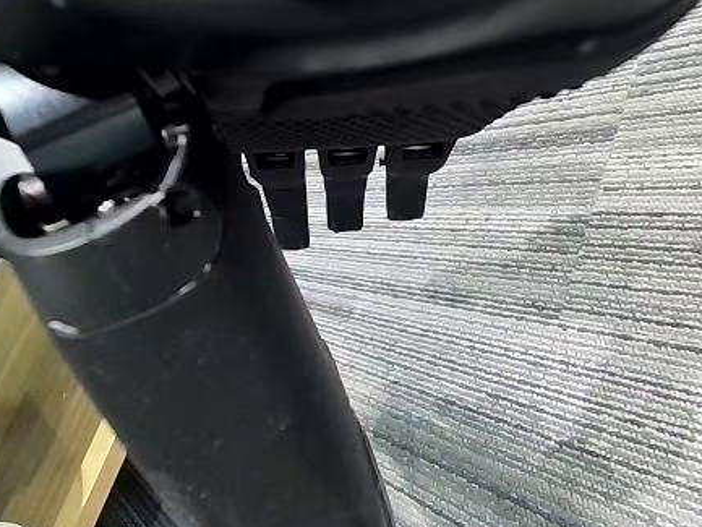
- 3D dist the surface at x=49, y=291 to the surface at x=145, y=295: 1.2 cm
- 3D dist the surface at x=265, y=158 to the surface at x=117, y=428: 5.6 cm
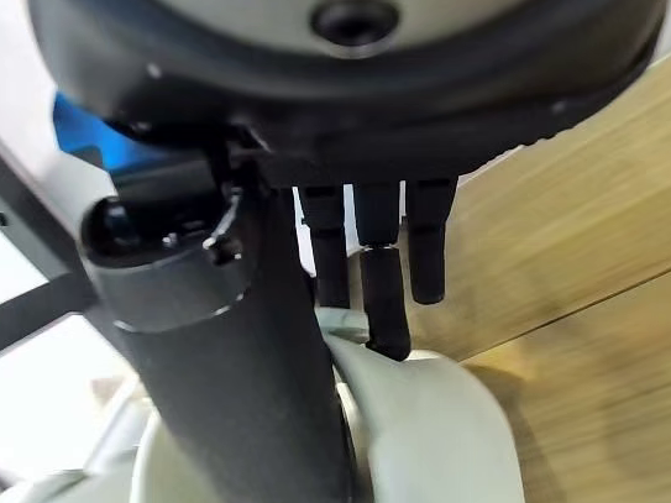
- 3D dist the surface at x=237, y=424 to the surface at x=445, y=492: 6.0 cm
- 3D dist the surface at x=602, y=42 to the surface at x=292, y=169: 4.7 cm
